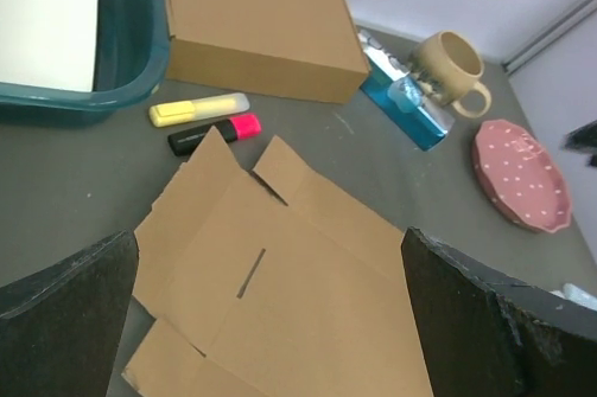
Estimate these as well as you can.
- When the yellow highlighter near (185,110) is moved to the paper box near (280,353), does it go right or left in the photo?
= right
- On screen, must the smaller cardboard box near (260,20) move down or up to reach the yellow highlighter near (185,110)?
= down
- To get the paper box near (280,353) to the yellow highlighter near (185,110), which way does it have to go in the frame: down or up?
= up
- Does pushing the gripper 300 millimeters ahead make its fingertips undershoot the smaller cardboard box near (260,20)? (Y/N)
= Y
